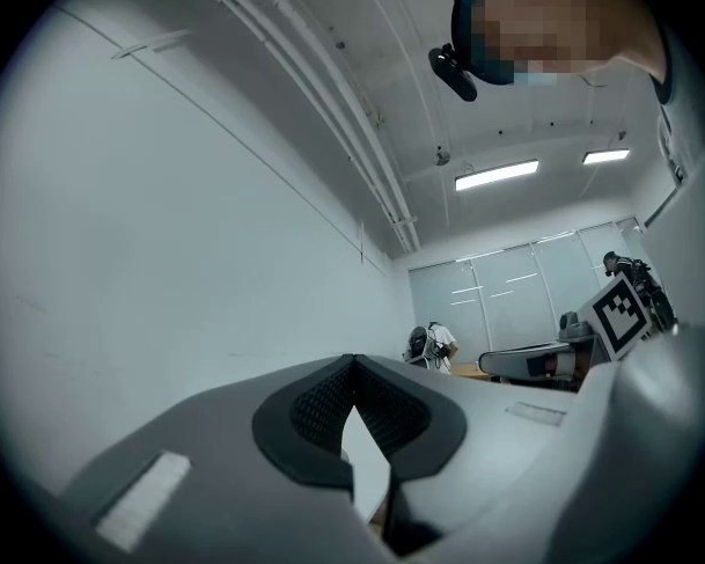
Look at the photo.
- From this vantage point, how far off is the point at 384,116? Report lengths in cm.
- Its depth is about 164.2 cm.
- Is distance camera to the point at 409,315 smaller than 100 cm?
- no
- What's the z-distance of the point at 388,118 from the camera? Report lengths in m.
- 1.666 m, roughly.
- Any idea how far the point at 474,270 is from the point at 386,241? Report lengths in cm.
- Close to 148.5 cm.
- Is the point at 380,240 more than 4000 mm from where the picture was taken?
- no
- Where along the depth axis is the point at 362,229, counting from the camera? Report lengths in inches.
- Roughly 80.4 in.
